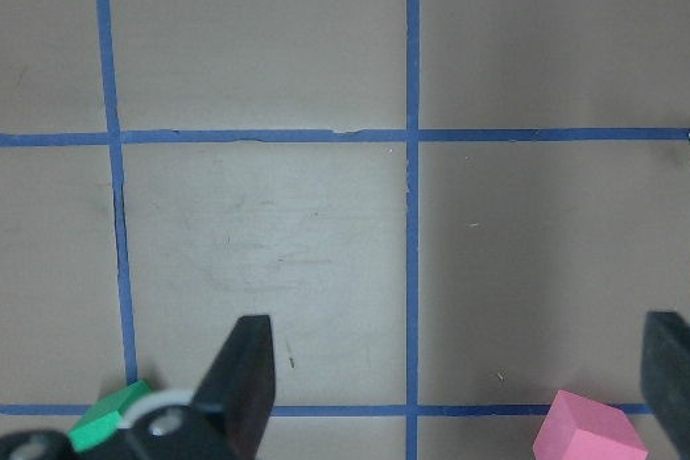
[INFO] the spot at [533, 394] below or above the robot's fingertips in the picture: below
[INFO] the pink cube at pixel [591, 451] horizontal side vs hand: right
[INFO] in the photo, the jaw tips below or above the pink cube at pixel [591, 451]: above
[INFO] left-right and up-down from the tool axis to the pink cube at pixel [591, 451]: right by 11.7 cm, down by 22.9 cm
